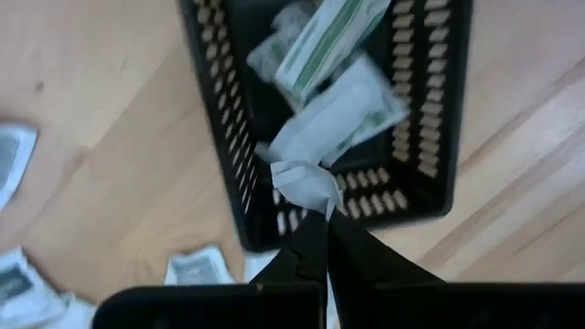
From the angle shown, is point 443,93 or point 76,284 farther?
point 76,284

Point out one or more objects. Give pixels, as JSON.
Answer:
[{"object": "small crumpled white packet", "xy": [304, 182]}]

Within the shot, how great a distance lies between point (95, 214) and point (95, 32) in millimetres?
106

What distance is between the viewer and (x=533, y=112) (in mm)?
198

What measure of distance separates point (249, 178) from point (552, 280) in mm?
311

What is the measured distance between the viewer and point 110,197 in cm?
17.9

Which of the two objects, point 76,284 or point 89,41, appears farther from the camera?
point 76,284

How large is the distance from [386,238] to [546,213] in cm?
13.9

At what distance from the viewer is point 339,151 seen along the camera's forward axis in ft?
0.592

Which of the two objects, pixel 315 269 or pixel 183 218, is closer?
pixel 315 269

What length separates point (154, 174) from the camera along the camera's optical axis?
6.96 inches

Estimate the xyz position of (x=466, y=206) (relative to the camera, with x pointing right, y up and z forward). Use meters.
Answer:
(0.131, -0.030, 0.225)

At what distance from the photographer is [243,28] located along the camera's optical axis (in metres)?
0.150

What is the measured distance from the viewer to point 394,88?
0.554ft

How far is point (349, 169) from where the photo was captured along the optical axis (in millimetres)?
189

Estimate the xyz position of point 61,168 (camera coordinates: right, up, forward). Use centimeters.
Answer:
(-13.3, -0.1, 16.7)

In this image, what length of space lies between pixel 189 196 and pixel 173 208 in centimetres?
1.4

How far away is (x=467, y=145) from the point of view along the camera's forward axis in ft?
0.663
